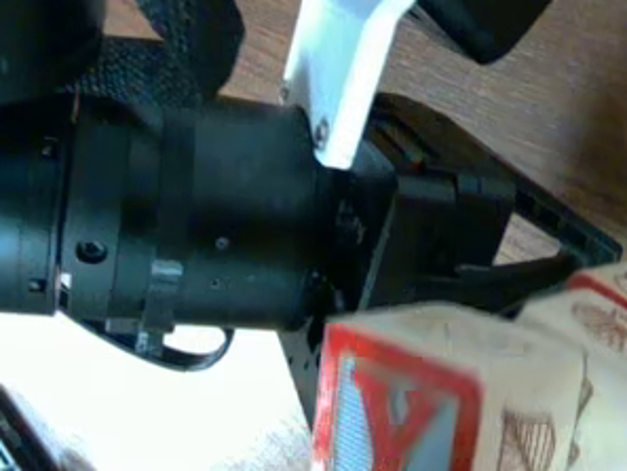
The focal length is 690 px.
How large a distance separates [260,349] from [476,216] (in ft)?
0.727

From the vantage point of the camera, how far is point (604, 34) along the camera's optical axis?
22.2 centimetres

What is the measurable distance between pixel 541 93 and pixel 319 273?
0.127 metres

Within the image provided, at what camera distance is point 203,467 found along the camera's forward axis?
0.378 meters

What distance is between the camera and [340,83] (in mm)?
140

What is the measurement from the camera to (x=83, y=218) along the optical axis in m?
0.139

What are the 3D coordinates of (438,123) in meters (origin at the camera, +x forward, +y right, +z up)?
(0.173, 0.032, 0.028)

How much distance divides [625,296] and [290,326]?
0.076 meters

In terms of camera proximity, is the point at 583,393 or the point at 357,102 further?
the point at 357,102

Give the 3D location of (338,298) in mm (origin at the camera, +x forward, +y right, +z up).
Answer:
(147, 6, -14)

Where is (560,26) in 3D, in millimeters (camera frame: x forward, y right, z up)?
(232, 85, 71)

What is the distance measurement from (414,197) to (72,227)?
68mm

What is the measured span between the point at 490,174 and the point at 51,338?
0.421 meters

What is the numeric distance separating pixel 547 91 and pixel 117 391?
1.053ft

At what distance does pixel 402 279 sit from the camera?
0.135m

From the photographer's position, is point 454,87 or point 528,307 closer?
point 528,307

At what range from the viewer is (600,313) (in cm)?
12.8

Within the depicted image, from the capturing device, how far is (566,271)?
20.2 cm

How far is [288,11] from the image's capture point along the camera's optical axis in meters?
0.319

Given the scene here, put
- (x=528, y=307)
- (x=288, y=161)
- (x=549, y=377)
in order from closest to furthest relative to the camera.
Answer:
(x=549, y=377) → (x=528, y=307) → (x=288, y=161)

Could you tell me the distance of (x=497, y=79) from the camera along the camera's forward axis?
0.818 feet

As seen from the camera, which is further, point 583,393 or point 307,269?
point 307,269

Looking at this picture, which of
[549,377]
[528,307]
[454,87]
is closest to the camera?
[549,377]
